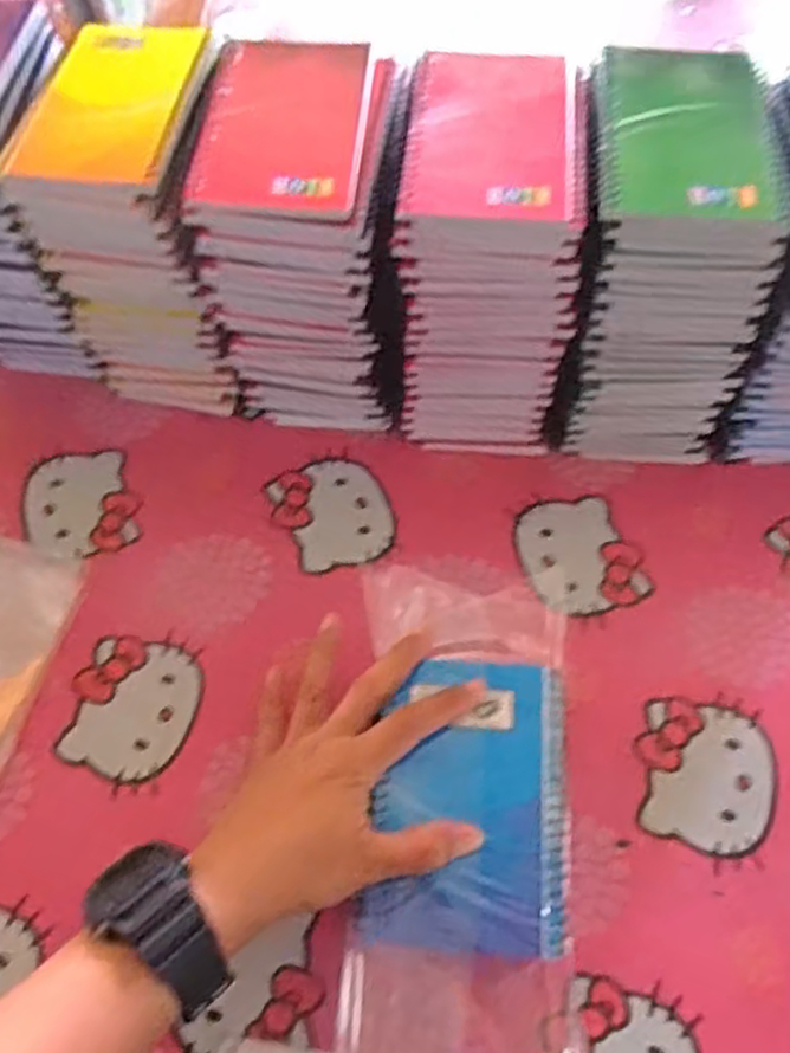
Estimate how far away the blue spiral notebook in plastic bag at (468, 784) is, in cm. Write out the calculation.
Edge pixels: (460, 659), (460, 953)
Physical size ≈ 13.9 cm
Size in the image = 953 − 659 = 294 px
Focal length ≈ 800 px
Depth = focal length × physical size / size in the image = 800 × 13.9 / 294 = 37.8 cm
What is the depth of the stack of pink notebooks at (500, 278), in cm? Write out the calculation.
Edge pixels: (500, 55), (470, 449)
Physical size ≈ 23.9 cm
Size in the image = √((500 − 470)² + (449 − 55)²) = 395 px
Depth = focal length × physical size / size in the image = 800 × 23.9 / 395 = 48.4 cm
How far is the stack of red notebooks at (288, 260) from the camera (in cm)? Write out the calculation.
Edge pixels: (296, 42), (288, 425)
Physical size ≈ 23.6 cm
Size in the image = √((296 − 288)² + (425 − 42)²) = 383 px
Depth = focal length × physical size / size in the image = 800 × 23.6 / 383 = 49.3 cm
